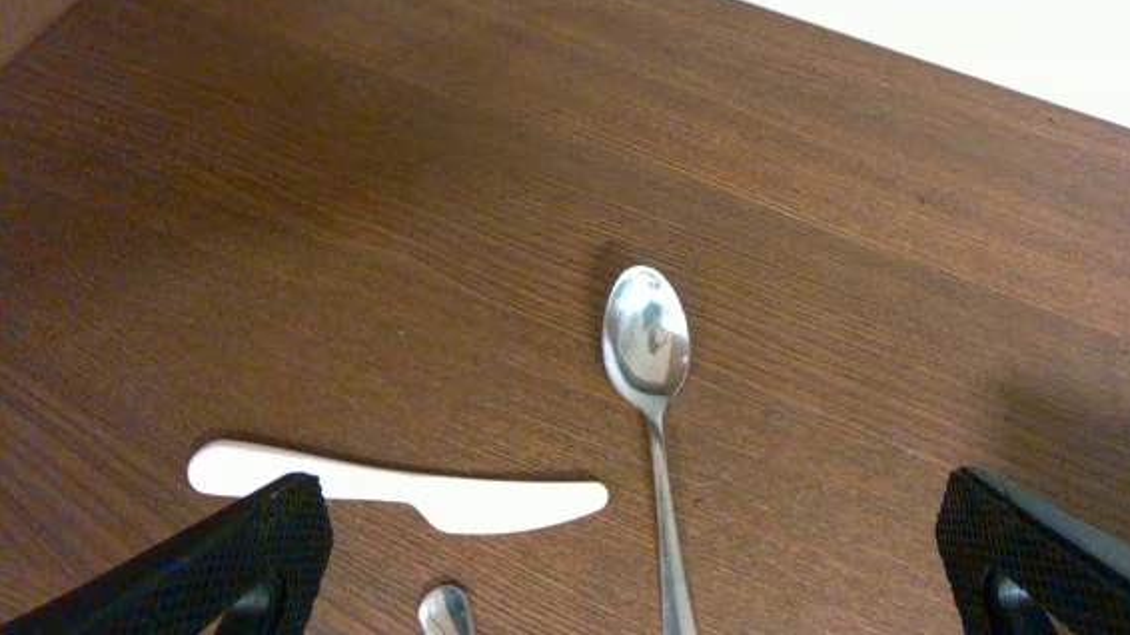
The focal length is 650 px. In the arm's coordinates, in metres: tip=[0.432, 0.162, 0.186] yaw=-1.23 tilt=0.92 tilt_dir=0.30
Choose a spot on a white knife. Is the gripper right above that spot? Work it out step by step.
White knife: at (470, 506)
Going straight down, the gripper lands at: (608, 569)
Gap right in the image ≈ -0.059 m
Gap up in the image ≈ 0.024 m
Image right, in the arm's axes = (cos(yaw), sin(yaw)) = (cos(-1.23), sin(-1.23)) = (0.334, -0.942)
Image up, in the arm's axes = (-sin(yaw), cos(yaw)) = (0.942, 0.334)
Move = gap right × image right + gap up × image up = -0.059 × (0.334, -0.942) + 0.024 × (0.942, 0.334) = (0.003, 0.064) m
Target = tip + move = (0.432, 0.162) + (0.003, 0.064) = (0.435, 0.226) m
Distance to move = √(0.003² + 0.064²) = 0.064 m
Lined up (within 0.02 m)? 0.064 ≥ 0.02, so no
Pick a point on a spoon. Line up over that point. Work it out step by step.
Spoon: at (643, 328)
Going straight down, the gripper lands at: (608, 569)
Gap right in the image ≈ 0.013 m
Gap up in the image ≈ 0.100 m
Image right, in the arm's axes = (cos(yaw), sin(yaw)) = (cos(-1.23), sin(-1.23)) = (0.334, -0.942)
Image up, in the arm's axes = (-sin(yaw), cos(yaw)) = (0.942, 0.334)
Move = gap right × image right + gap up × image up = 0.013 × (0.334, -0.942) + 0.100 × (0.942, 0.334) = (0.099, 0.021) m
Target = tip + move = (0.432, 0.162) + (0.099, 0.021) = (0.531, 0.183) m
Distance to move = √(0.099² + 0.021²) = 0.101 m
Lined up before moving (within 0.02 m)? 0.101 ≥ 0.02, so no
